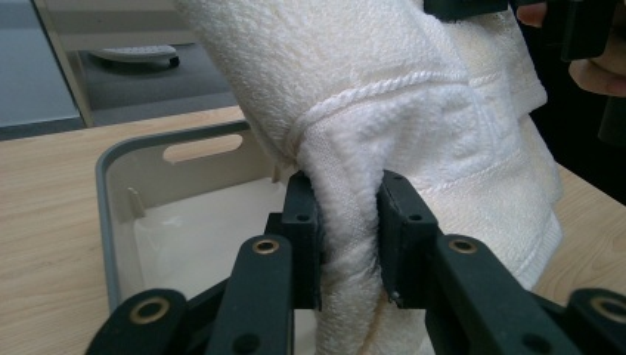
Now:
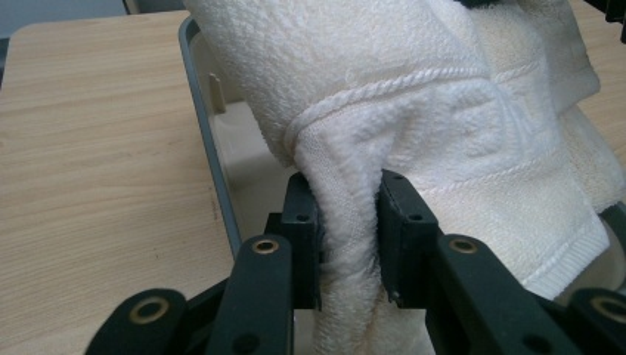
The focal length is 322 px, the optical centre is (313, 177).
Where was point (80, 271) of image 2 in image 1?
out of view
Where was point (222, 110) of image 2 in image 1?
[141, 214]
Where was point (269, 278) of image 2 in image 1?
on the gripper
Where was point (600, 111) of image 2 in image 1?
hidden
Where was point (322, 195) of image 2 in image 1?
moved
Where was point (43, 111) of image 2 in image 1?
out of view
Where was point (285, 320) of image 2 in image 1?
on the gripper
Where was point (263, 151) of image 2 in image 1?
[176, 249]
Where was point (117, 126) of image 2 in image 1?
[42, 237]
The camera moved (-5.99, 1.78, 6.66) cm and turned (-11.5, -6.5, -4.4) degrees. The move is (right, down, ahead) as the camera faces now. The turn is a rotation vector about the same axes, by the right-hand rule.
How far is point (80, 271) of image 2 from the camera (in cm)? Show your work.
Match in image 1: out of view, so can't triangulate
Estimated depth ≈ 20.5 cm
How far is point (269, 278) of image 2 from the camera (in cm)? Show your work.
Match in image 1: it moves with the camera, so can't triangulate
Estimated depth ≈ 6.0 cm
